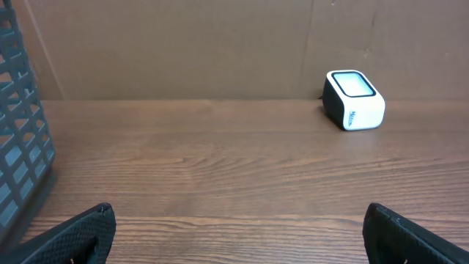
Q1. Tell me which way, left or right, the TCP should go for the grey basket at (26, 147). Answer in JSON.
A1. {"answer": "left"}

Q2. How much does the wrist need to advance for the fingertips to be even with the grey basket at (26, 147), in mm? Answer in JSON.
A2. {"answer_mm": 174}

